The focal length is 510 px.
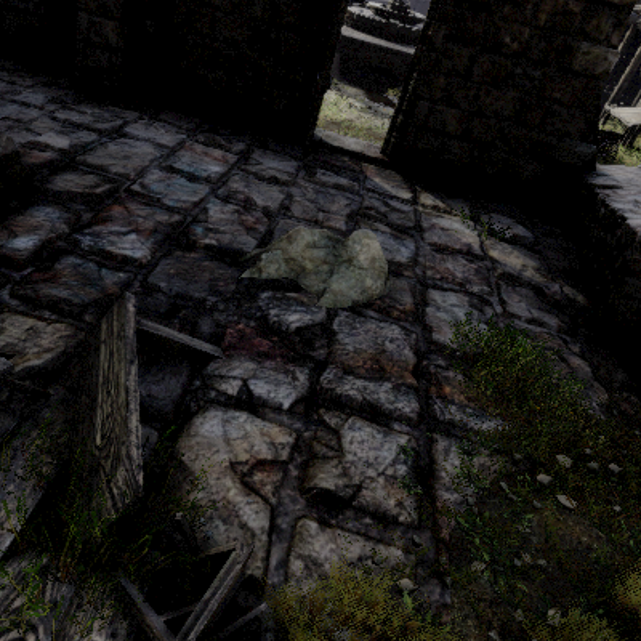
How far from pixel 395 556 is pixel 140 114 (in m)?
7.56

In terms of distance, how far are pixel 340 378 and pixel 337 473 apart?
940 mm

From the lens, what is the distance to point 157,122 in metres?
7.97

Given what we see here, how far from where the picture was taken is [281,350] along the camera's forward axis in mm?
4655

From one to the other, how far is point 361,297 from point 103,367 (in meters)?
2.82

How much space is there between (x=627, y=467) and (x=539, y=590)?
1578 millimetres

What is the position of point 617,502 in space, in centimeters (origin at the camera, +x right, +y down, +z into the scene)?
(218, 131, 418)

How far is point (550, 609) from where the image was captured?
3.34m

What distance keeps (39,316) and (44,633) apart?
2.59 m

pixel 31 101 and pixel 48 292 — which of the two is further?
pixel 31 101

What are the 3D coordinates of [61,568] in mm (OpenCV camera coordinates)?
(-1248, 1170, 2513)

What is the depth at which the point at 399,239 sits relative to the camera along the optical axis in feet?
22.8

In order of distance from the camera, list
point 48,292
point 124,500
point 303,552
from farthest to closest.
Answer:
point 48,292 → point 303,552 → point 124,500

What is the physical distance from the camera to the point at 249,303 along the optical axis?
503 centimetres

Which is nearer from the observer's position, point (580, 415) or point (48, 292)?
point (48, 292)

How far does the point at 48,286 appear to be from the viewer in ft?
14.6

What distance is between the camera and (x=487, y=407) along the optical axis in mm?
4717

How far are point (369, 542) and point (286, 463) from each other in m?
0.74

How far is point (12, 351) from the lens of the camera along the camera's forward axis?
12.6 feet

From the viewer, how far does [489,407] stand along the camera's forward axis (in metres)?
4.83

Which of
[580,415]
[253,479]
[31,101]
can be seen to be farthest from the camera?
[31,101]

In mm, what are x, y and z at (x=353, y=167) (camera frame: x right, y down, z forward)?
(546, -2672, 8680)

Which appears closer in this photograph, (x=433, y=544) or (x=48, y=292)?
(x=433, y=544)
